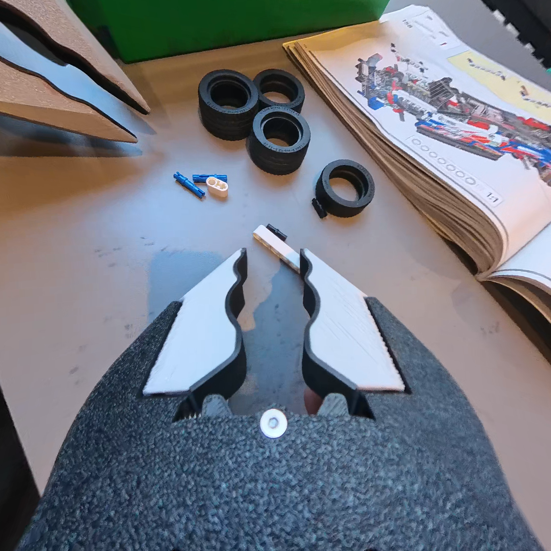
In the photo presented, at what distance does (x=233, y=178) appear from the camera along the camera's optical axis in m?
0.172

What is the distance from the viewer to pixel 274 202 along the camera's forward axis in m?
0.172

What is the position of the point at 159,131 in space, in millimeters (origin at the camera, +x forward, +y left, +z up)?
(172, 86, 107)

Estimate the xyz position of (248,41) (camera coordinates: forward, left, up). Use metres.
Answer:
(0.208, 0.024, 0.211)

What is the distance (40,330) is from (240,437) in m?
0.145

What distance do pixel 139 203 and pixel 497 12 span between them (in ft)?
1.671

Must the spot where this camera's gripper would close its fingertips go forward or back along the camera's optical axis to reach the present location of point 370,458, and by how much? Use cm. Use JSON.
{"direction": "back", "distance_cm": 10.6}

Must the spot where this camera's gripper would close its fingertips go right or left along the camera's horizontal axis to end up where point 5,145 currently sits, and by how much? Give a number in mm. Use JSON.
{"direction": "left", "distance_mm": 176}

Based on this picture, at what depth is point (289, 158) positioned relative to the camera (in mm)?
163

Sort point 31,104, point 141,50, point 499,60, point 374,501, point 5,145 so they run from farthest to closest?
1. point 499,60
2. point 141,50
3. point 5,145
4. point 31,104
5. point 374,501

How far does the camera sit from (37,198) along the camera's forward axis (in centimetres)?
14.6

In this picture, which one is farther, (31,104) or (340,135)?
(340,135)

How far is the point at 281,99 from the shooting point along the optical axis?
19.9cm

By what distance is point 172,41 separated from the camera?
0.183m

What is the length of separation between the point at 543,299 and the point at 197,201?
251 millimetres

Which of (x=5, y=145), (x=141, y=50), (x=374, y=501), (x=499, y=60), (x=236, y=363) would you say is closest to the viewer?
(x=374, y=501)

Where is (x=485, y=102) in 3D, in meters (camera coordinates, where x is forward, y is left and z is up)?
(0.212, -0.193, 0.159)

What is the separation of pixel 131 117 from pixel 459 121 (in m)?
0.265

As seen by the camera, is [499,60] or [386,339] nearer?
[386,339]

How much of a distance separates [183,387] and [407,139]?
0.222m

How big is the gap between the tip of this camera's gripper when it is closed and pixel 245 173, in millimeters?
70

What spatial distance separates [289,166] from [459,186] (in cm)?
12.0

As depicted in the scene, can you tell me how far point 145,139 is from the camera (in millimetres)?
169

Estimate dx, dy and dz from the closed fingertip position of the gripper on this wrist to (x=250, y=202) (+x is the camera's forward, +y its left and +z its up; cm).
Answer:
(1.6, 1.8, 3.9)

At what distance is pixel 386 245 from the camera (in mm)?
178

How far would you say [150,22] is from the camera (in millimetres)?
166
